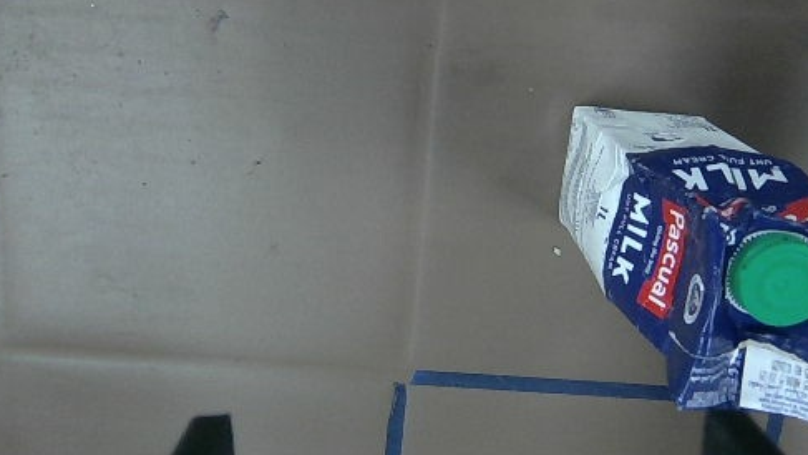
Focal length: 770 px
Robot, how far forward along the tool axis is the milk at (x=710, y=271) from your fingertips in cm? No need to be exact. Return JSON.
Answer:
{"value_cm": 10}
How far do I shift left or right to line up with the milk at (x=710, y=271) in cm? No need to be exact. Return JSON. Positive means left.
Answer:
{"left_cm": -9}
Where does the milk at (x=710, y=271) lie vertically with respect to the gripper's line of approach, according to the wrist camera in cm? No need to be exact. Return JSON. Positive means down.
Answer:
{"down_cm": -1}
